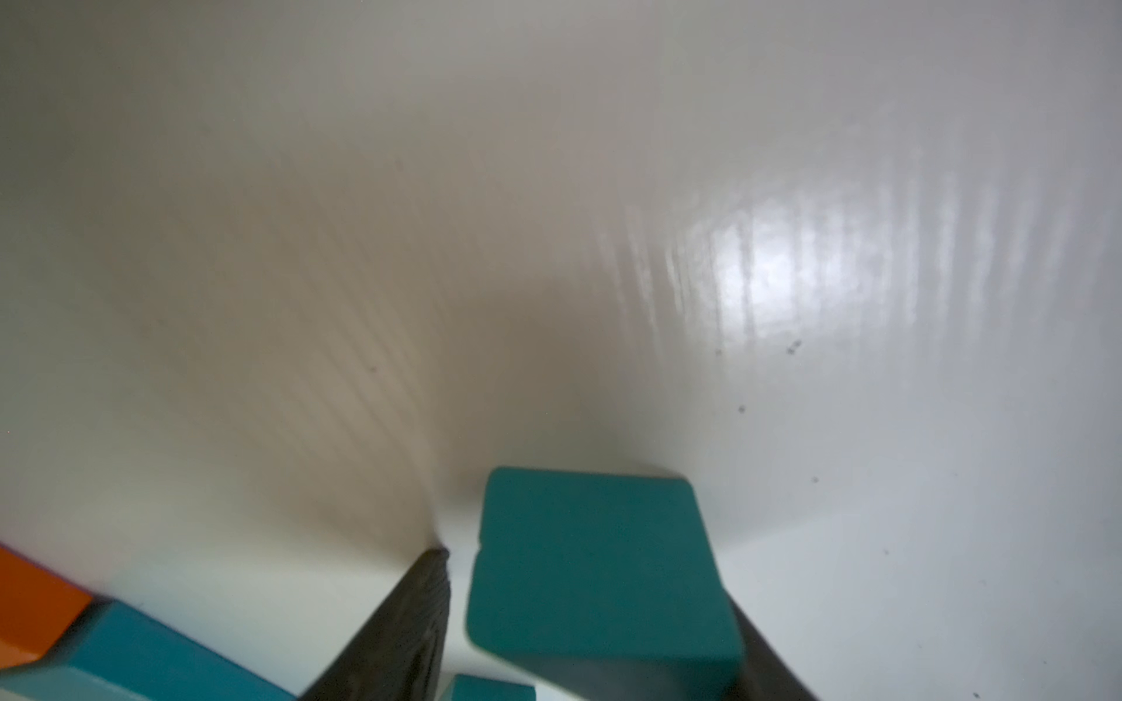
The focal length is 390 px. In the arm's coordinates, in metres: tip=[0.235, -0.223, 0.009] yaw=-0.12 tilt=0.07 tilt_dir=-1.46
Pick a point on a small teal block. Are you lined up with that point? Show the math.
Small teal block: at (118, 658)
Going straight down, the gripper lands at: (560, 565)
Gap right in the picture ≈ -0.115 m
Gap up in the picture ≈ -0.025 m
Picture right, in the arm's axes = (cos(yaw), sin(yaw)) = (cos(-0.12), sin(-0.12)) = (0.993, -0.120)
Picture up, in the arm's axes = (-sin(yaw), cos(yaw)) = (0.120, 0.993)
Move = gap right × picture right + gap up × picture up = -0.115 × (0.993, -0.120) + (-0.025) × (0.120, 0.993) = (-0.117, -0.011) m
Goal = tip + move = (0.235, -0.223) + (-0.117, -0.011) = (0.118, -0.234) m
Distance to move = √((-0.117)² + (-0.011)²) = 0.118 m
Lined up (within 0.02 m)? 0.118 ≥ 0.02, so no
